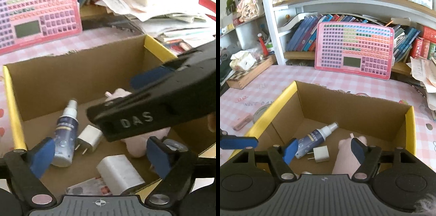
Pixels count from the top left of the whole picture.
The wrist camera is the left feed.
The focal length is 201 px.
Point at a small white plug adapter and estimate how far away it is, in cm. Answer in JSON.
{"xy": [89, 138], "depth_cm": 27.9}
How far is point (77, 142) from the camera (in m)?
0.287
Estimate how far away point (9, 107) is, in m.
0.196
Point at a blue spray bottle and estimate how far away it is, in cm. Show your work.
Position in the image: (65, 133)
Edge pixels: (54, 131), (77, 135)
Size in the image = √((77 − 54)² + (135 − 131)²) = 23 px
Actual size ≈ 3.4 cm
Distance = focal length × actual size / size in the image = 201 × 3.4 / 23 = 29.7 cm
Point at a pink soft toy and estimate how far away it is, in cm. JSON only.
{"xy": [137, 146], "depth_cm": 26.0}
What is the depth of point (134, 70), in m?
0.364
